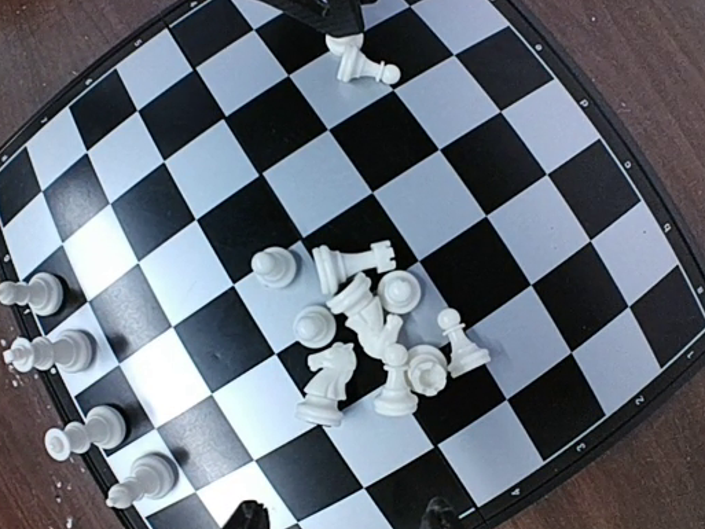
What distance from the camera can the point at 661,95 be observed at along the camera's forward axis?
0.190 metres

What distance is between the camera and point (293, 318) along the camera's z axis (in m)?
0.176

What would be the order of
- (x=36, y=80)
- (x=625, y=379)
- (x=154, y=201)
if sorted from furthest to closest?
1. (x=36, y=80)
2. (x=154, y=201)
3. (x=625, y=379)

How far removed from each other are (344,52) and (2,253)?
19.1 cm

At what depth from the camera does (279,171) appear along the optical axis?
181 millimetres

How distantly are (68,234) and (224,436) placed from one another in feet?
0.380

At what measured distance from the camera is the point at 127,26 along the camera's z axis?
21.5 centimetres

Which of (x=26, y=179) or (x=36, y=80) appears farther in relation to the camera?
(x=36, y=80)

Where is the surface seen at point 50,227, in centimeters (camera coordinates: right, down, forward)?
(-14.2, -1.8, 18.8)

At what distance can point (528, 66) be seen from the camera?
17.8 cm

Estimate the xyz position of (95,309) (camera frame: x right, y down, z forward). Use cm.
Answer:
(-11.2, 2.0, 18.2)

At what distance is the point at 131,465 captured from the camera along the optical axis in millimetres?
174

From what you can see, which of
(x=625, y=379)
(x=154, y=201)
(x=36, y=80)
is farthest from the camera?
(x=36, y=80)

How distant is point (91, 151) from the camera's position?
190 mm

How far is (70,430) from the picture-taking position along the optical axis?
0.148m

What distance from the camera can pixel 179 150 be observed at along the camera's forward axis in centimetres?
18.6

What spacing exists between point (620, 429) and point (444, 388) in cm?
7.8

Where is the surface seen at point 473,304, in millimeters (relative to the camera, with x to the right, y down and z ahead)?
(45, 15, 171)

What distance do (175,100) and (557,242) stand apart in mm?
172

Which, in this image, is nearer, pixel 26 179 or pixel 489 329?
pixel 489 329

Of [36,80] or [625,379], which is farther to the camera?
[36,80]

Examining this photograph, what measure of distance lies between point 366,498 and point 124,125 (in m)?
0.191

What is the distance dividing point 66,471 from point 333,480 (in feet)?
0.473
